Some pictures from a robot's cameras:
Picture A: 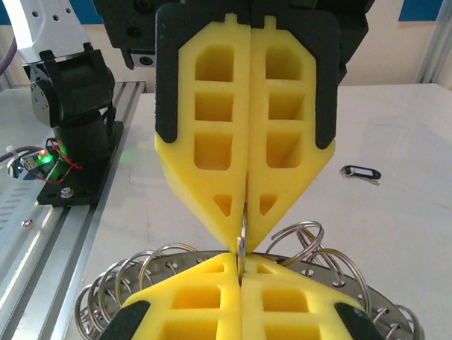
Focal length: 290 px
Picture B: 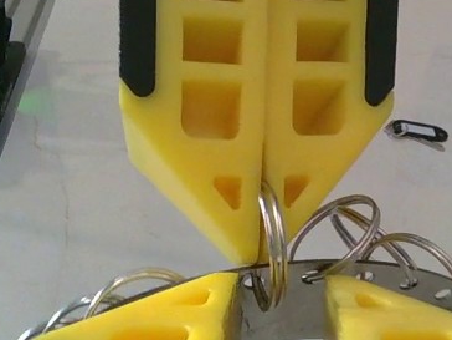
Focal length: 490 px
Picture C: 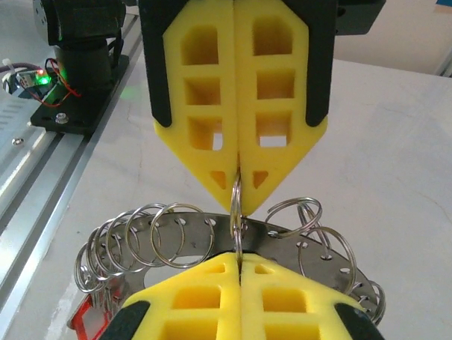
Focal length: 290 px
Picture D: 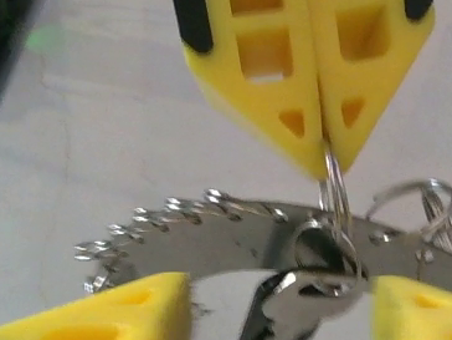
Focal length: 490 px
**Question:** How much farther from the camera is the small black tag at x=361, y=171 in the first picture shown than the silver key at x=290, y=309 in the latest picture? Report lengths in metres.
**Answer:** 0.287 meters

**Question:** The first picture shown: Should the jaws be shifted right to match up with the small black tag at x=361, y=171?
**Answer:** yes

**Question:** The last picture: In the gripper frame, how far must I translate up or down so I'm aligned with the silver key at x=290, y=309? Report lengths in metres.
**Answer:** down by 0.020 meters

